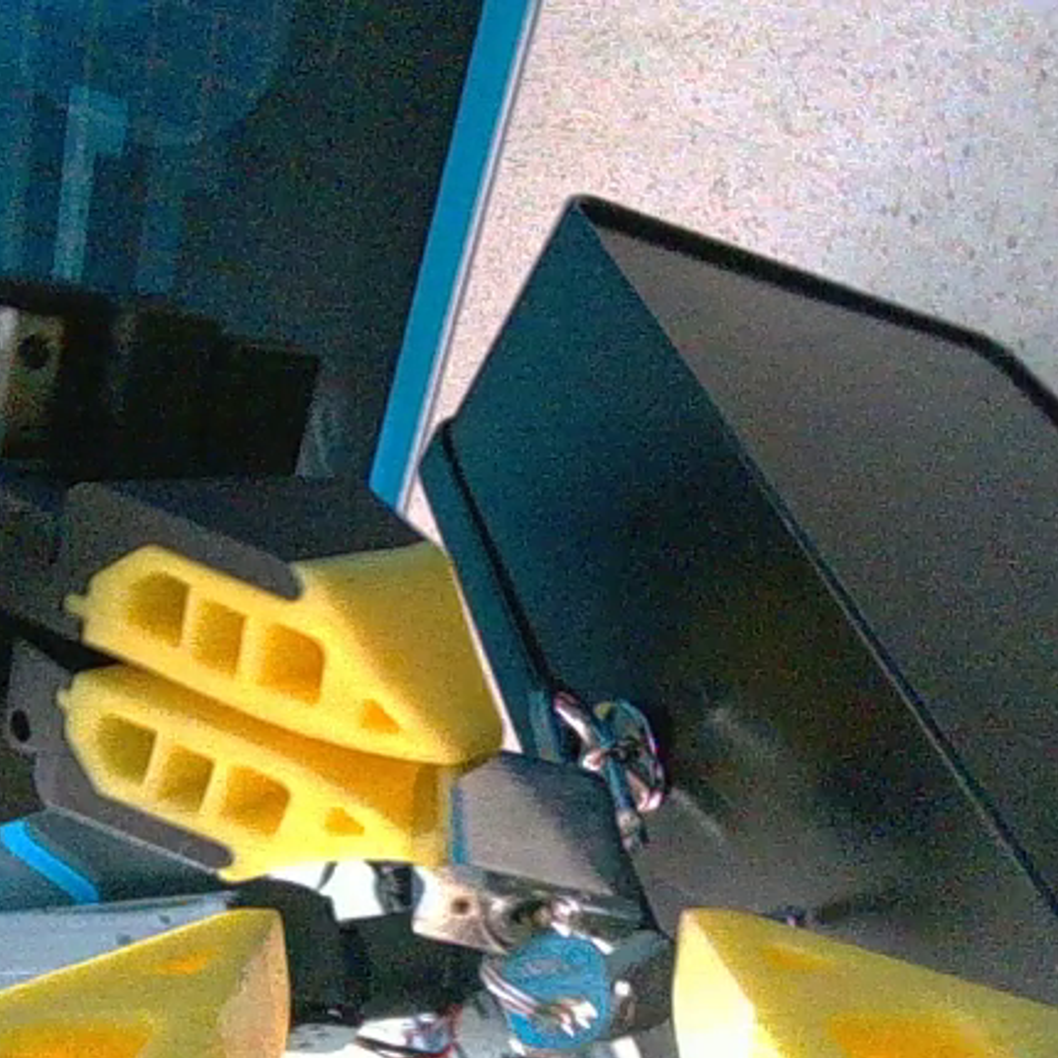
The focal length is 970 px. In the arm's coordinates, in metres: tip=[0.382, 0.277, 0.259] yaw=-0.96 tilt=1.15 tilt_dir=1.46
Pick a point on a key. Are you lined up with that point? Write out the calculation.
Key: at (554, 980)
Where the gripper would land if lowered vertically: (945, 904)
Gap right in the picture ≈ -0.022 m
Gap up in the picture ≈ -0.009 m
Picture right, in the arm's axes = (cos(yaw), sin(yaw)) = (cos(-0.96), sin(-0.96)) = (0.574, -0.819)
Picture up, in the arm's axes = (-sin(yaw), cos(yaw)) = (0.819, 0.574)
Move = gap right × picture right + gap up × picture up = -0.022 × (0.574, -0.819) + (-0.009) × (0.819, 0.574) = (-0.020, 0.013) m
Goal = tip + move = (0.382, 0.277) + (-0.020, 0.013) = (0.362, 0.290) m
Length of the move = √((-0.020)² + 0.013²) = 0.024 m
Lined up (within 0.02 m)? 0.024 ≥ 0.02, so no
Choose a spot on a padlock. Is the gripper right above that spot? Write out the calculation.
Padlock: at (537, 832)
Where the gripper would land if lowered vertically: (945, 904)
Gap right in the picture ≈ -0.031 m
Gap up in the picture ≈ 0.010 m
Picture right, in the arm's axes = (cos(yaw), sin(yaw)) = (cos(-0.96), sin(-0.96)) = (0.574, -0.819)
Picture up, in the arm's axes = (-sin(yaw), cos(yaw)) = (0.819, 0.574)
Move = gap right × picture right + gap up × picture up = -0.031 × (0.574, -0.819) + 0.010 × (0.819, 0.574) = (-0.010, 0.031) m
Goal = tip + move = (0.382, 0.277) + (-0.010, 0.031) = (0.372, 0.308) m
Length of the move = √((-0.010)² + 0.031²) = 0.033 m
Lined up (within 0.02 m)? 0.033 ≥ 0.02, so no
